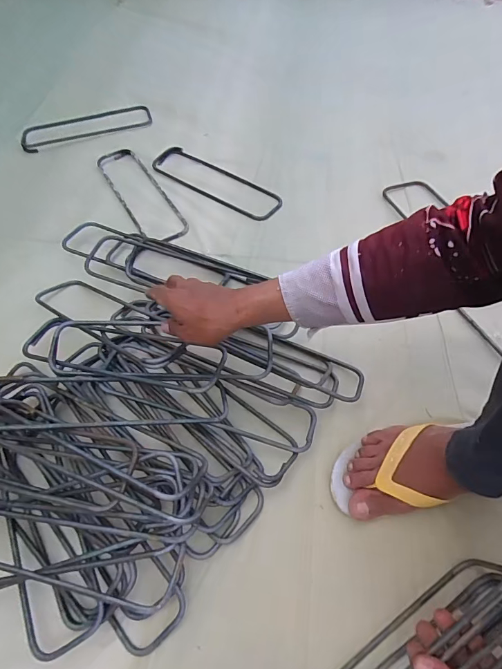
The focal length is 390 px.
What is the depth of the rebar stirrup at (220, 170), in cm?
79.4
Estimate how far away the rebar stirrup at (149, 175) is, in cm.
78.3
